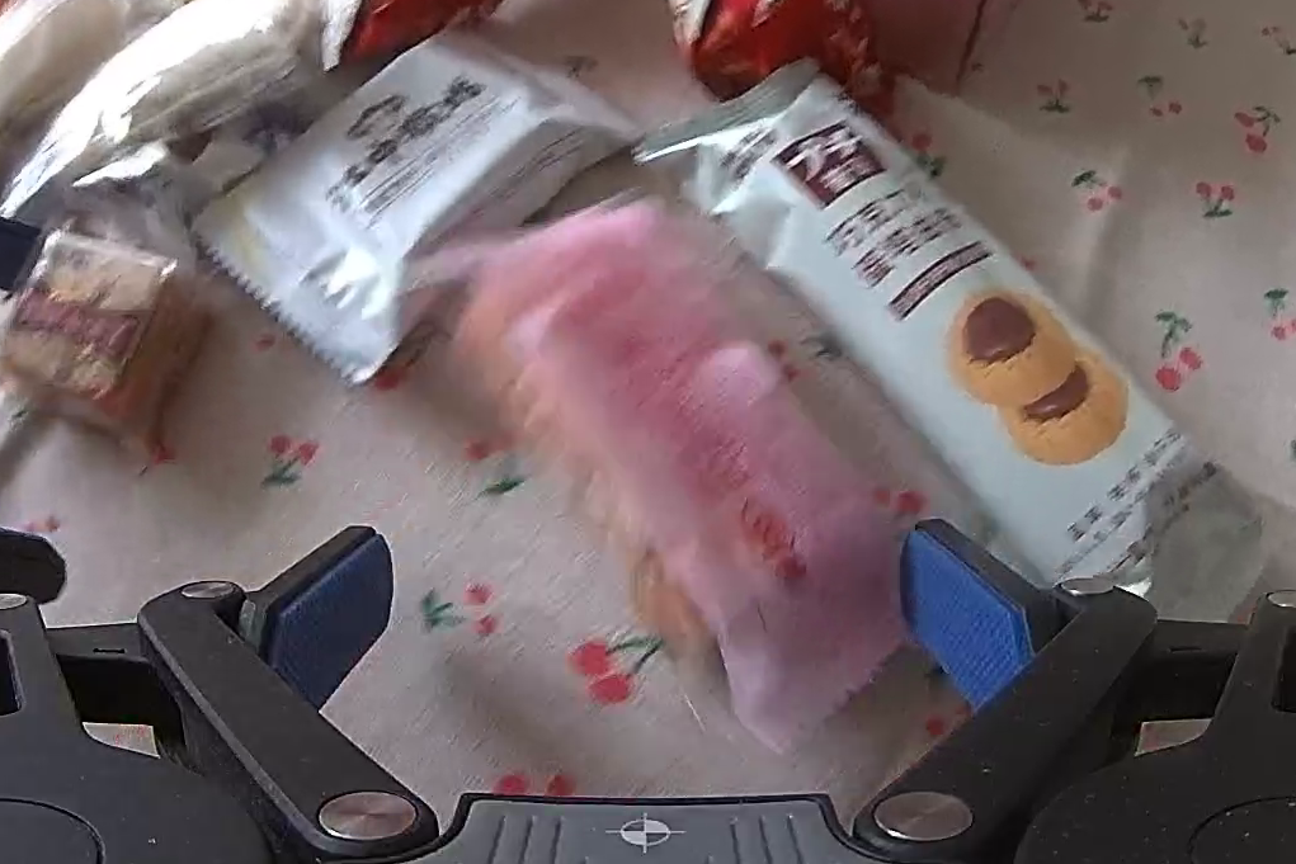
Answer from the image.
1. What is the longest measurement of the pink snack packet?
~86 mm
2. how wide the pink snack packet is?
~33 mm
